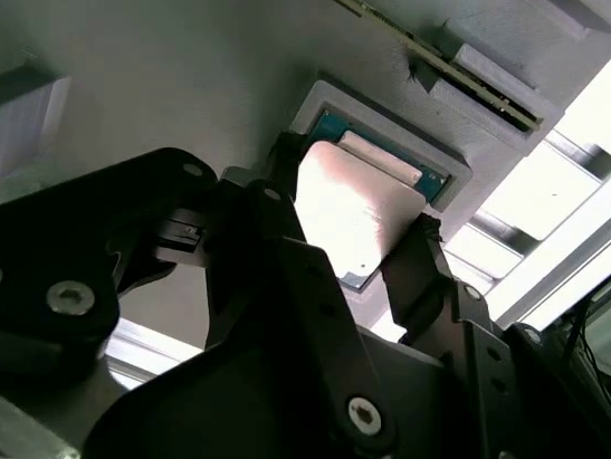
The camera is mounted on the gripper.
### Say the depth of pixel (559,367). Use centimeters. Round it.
10 cm

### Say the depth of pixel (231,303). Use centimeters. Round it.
10 cm

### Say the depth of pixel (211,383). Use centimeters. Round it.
7 cm

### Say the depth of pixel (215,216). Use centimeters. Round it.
11 cm

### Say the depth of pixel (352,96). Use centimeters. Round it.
13 cm

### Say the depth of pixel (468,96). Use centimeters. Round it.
12 cm

